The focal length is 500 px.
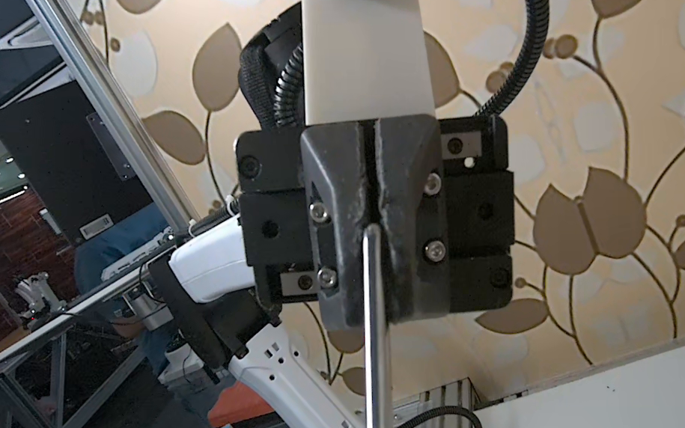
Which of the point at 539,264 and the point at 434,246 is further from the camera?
the point at 539,264

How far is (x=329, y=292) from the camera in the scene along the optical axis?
0.567 ft

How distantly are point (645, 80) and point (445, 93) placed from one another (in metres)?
0.250

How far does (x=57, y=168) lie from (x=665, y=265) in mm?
952

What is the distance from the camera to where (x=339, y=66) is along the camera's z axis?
18.2 cm

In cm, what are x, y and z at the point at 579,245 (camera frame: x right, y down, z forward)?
(34.5, 4.3, 70.2)

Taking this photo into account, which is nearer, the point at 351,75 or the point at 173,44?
the point at 351,75

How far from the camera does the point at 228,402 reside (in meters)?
1.069

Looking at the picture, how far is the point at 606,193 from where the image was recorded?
0.671 m

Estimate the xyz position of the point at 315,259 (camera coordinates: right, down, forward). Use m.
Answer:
(-0.008, 0.015, 0.178)

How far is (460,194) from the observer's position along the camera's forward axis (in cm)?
18.8

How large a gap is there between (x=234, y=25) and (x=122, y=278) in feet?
1.533

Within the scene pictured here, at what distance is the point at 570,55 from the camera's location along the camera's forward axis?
628 millimetres

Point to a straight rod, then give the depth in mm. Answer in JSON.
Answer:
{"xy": [373, 337], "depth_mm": 101}

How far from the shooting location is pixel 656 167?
645mm

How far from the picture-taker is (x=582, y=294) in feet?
2.375

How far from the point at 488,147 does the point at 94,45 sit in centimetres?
73.7

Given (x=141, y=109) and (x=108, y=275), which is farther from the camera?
(x=108, y=275)
